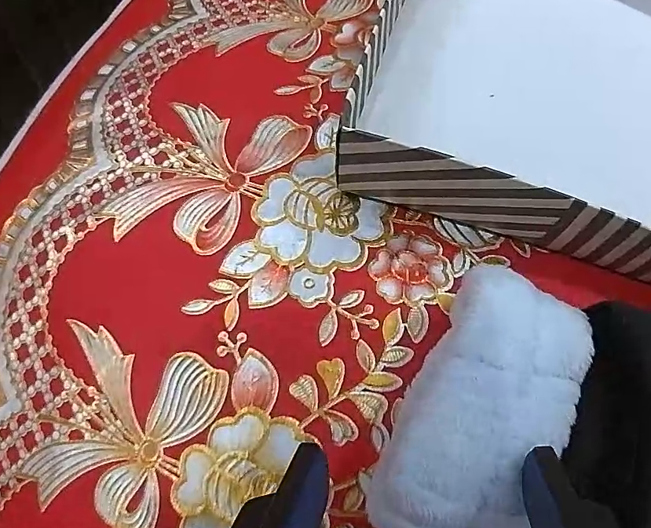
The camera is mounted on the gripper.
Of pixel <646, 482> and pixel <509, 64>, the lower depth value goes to pixel <646, 482>.
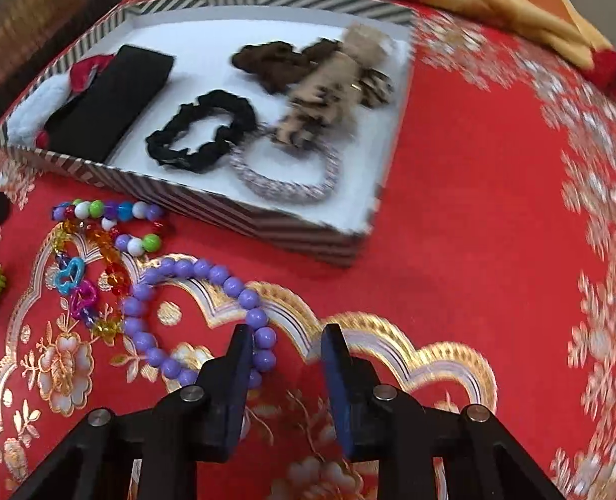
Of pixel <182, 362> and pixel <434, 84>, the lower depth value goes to pixel <182, 362>.
